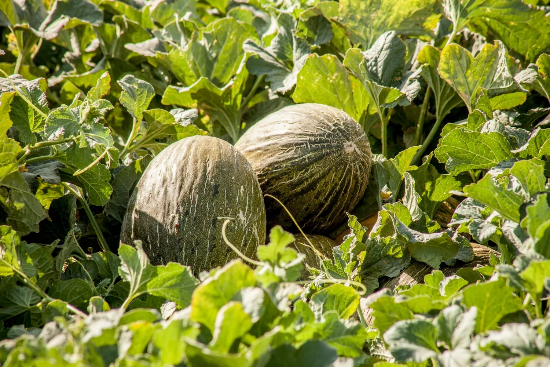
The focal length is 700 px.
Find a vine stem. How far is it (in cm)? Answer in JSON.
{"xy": [90, 216], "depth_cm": 84.6}
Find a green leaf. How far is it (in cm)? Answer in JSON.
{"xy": [209, 54], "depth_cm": 107.5}
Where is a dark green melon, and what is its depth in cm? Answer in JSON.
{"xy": [196, 205], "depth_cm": 82.3}
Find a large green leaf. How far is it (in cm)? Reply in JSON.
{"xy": [213, 100], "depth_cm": 104.0}
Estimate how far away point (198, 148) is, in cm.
85.5
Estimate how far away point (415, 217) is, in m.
0.829
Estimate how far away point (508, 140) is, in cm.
81.6
